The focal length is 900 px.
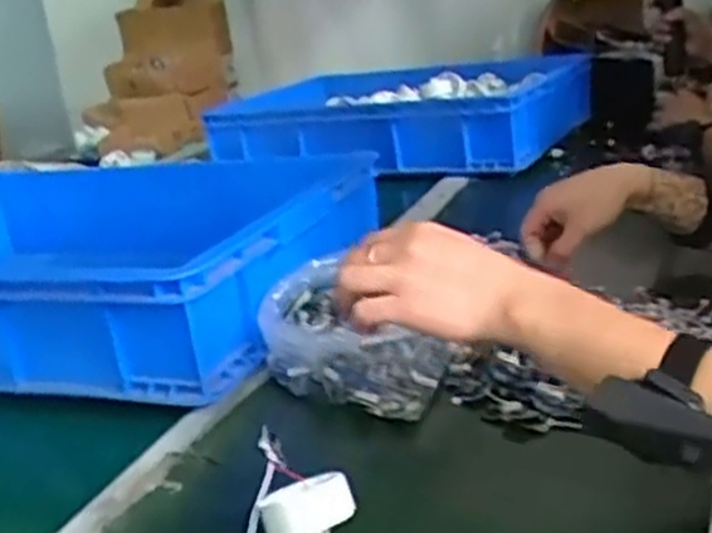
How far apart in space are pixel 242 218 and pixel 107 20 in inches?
63.74

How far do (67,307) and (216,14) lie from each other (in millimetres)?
1829

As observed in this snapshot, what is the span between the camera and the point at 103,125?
2.060m

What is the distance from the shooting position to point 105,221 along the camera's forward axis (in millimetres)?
1241

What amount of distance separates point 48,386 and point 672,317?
0.549 m

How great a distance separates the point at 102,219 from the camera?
1.240 metres

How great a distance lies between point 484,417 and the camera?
0.683m

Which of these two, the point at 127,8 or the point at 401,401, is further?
the point at 127,8

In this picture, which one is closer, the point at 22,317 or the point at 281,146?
the point at 22,317

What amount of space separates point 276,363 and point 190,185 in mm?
475

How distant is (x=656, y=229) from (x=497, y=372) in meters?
0.315

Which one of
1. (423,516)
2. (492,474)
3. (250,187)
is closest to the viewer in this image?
(423,516)

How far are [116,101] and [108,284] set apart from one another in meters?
1.460

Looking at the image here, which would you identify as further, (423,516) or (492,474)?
(492,474)

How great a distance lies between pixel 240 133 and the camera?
61.35 inches

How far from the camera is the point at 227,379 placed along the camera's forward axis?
2.464 ft

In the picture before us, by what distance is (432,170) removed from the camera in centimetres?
140.0

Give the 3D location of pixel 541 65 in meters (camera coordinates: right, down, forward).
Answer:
(0.334, -0.361, 1.608)

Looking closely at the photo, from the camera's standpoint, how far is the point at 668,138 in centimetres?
134.7

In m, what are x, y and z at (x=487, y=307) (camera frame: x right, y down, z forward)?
(0.085, 0.026, 0.578)

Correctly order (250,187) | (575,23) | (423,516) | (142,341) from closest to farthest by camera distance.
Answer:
(423,516) < (142,341) < (250,187) < (575,23)

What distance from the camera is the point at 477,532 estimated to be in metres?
0.578

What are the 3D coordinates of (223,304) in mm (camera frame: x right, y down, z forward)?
(-117, 34, 797)
